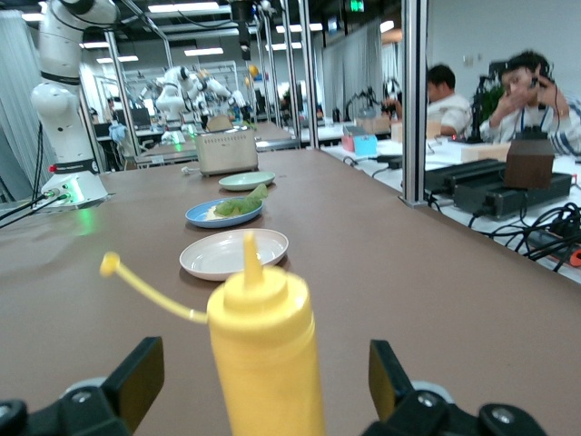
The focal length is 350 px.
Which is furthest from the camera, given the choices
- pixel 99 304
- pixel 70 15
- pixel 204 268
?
pixel 70 15

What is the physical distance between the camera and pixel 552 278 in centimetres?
48.9

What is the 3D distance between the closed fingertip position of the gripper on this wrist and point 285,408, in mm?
51

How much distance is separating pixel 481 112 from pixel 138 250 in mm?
1840

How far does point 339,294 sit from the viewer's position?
50.5cm

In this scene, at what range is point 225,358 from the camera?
187 mm

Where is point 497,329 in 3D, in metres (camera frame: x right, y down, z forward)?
(0.236, 0.126, 0.400)

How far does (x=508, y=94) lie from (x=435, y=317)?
1739 mm

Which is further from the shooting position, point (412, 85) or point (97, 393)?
point (412, 85)

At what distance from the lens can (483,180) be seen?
817 millimetres

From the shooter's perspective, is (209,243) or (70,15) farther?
(70,15)

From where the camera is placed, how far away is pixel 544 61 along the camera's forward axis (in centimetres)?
168.9

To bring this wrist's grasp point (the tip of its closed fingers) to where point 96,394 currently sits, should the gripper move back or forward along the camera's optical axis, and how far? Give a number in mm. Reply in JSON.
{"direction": "back", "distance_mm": 55}

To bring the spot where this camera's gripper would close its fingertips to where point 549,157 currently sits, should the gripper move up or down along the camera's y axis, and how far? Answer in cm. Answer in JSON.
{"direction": "up", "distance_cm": 17.9}

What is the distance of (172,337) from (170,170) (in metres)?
1.417

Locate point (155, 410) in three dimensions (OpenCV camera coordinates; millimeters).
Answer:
(-133, 185, 338)

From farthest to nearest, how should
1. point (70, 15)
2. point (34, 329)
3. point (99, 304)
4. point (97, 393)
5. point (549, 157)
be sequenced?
point (70, 15), point (549, 157), point (99, 304), point (34, 329), point (97, 393)

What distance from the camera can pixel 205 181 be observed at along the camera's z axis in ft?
4.554

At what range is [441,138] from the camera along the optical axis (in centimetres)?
185.7

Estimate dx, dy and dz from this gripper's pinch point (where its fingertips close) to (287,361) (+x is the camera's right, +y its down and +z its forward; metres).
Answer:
(0.008, 0.015, 0.021)

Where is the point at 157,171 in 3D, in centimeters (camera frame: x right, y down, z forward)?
(-67.0, -23.9, 173.6)

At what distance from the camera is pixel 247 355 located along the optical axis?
7.09 inches

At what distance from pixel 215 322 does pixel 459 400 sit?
25.6 centimetres

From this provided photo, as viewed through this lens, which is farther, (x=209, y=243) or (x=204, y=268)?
(x=209, y=243)

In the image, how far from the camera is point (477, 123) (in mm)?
1862

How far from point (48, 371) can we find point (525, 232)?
74.3 cm

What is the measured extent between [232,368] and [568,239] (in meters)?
0.584
